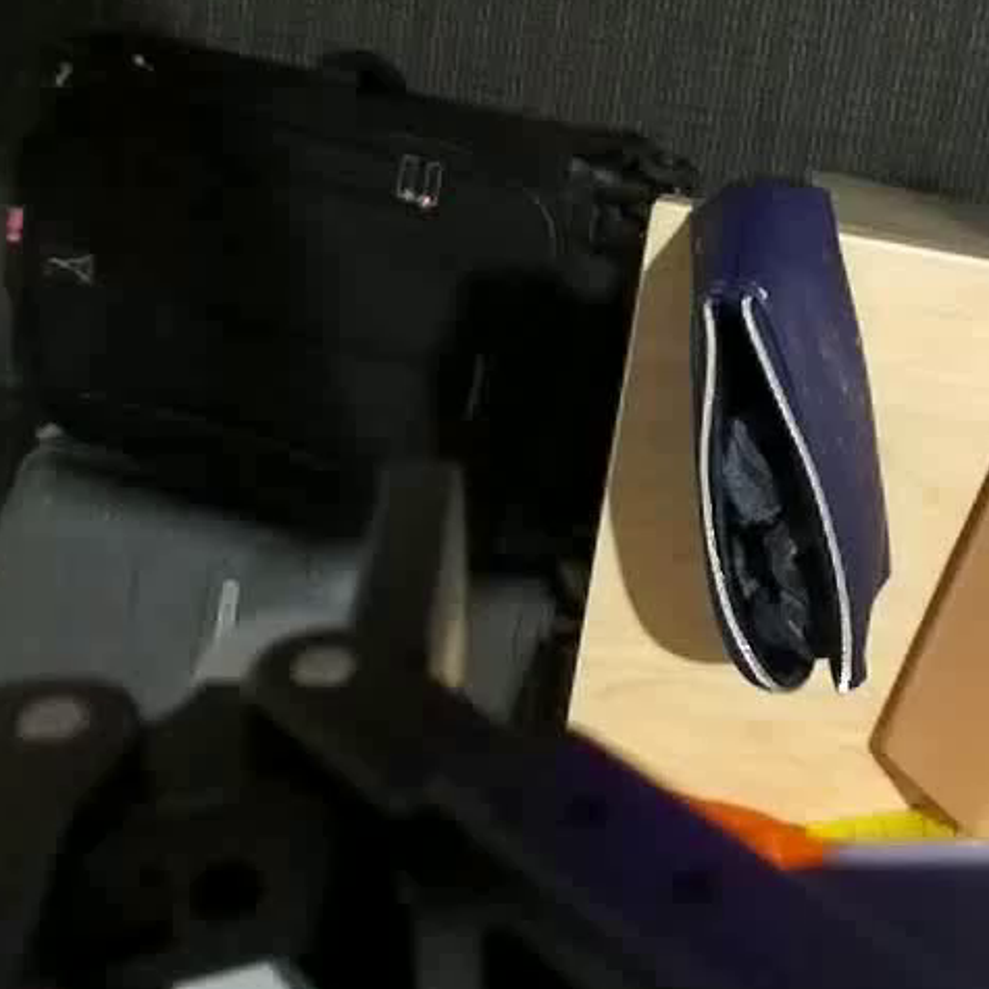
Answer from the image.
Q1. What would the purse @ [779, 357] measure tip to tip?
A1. Estimated 7.5 inches.

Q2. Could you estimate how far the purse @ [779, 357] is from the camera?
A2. Looks like 20.2 inches.

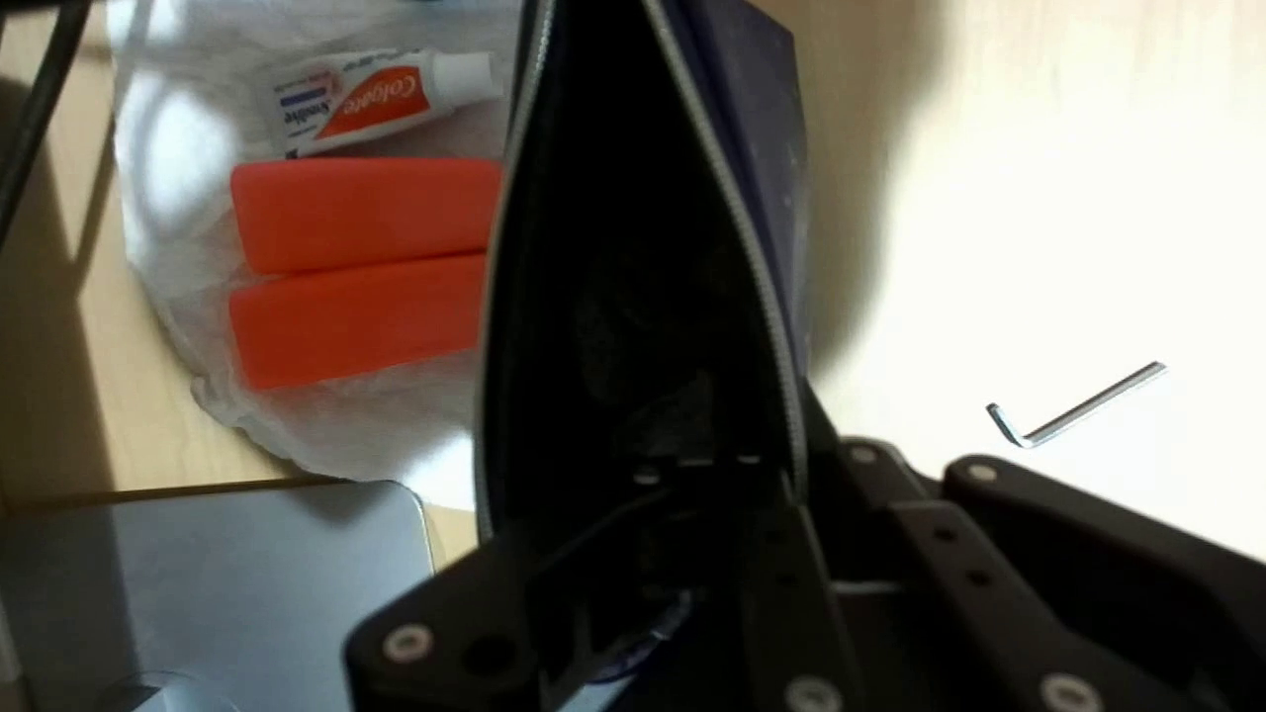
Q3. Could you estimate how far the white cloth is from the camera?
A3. Looks like 11.8 inches.

